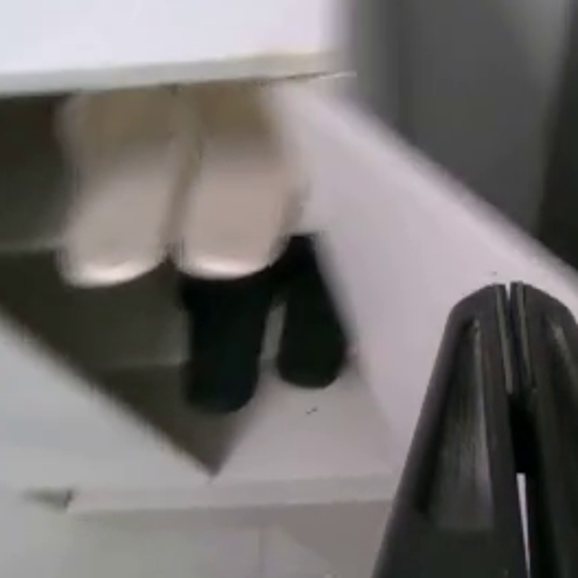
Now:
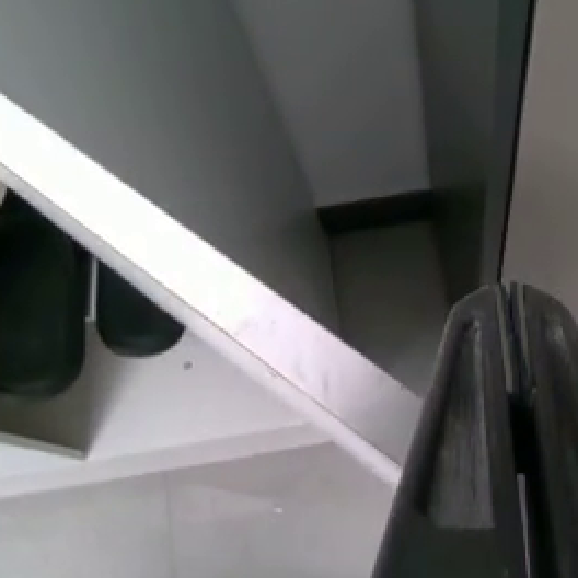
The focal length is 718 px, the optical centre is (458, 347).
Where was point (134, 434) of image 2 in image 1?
[255, 465]
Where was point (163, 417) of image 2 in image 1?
[281, 455]
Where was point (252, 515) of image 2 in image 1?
[337, 557]
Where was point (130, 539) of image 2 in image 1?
[226, 564]
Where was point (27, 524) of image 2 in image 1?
[138, 539]
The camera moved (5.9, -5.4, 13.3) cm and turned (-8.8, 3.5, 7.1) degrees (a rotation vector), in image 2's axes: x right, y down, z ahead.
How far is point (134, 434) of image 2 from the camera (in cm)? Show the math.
Same point in image 1: (255, 465)
Lens distortion: small
Corrected for the turn = (255, 465) rotated by (8.8, -3.5, -7.1) degrees = (220, 382)
Shift in x = 220 - 134 = 86 px
Pixels from centre = 220 - 458 = -238 px
Depth = (focal length * move right - pixels from centre * move ahead) / shift = (718 * 5.9 - (-238) * 13.3) / 86 = (4236.2 - (-3165.4)) / 86 = 7401.6 / 86 = 86.1 cm
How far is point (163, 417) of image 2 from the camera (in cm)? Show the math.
Same point in image 1: (281, 455)
Lens distortion: small
Corrected for the turn = (281, 455) rotated by (8.8, -3.5, -7.1) degrees = (245, 369)
Shift in x = 245 - 163 = 82 px
Pixels from centre = 245 - 458 = -213 px
Depth = (focal length * move right - pixels from centre * move ahead) / shift = (718 * 5.9 - (-213) * 13.3) / 82 = (4236.2 - (-2832.9)) / 82 = 7069.1 / 82 = 86.2 cm
